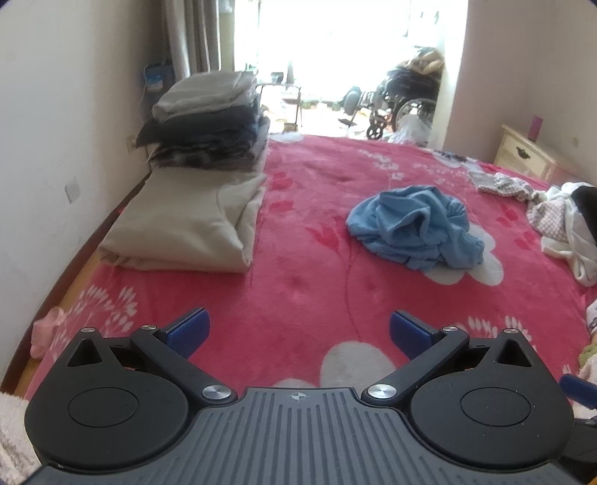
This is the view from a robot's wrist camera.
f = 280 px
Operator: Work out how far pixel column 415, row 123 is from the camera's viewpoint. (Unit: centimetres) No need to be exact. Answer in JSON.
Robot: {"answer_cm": 149}
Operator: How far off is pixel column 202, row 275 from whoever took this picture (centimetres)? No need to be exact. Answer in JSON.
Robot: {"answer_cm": 36}
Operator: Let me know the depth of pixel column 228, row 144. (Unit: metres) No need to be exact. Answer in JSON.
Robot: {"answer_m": 0.48}
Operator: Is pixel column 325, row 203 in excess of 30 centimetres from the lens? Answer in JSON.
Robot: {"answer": true}
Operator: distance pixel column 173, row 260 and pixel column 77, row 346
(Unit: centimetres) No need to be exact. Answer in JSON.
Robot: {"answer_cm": 29}
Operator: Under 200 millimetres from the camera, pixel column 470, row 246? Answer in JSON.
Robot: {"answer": false}
